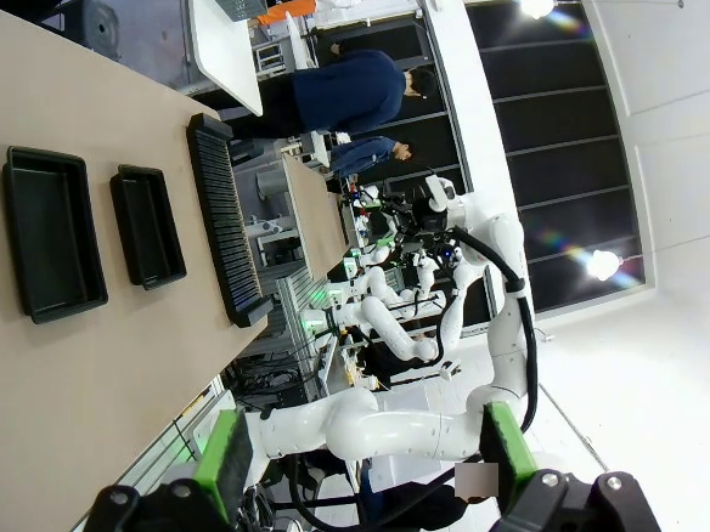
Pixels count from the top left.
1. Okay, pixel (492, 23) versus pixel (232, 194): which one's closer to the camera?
pixel (232, 194)
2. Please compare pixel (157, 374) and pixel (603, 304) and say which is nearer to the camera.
pixel (157, 374)
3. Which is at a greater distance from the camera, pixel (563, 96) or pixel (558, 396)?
pixel (563, 96)
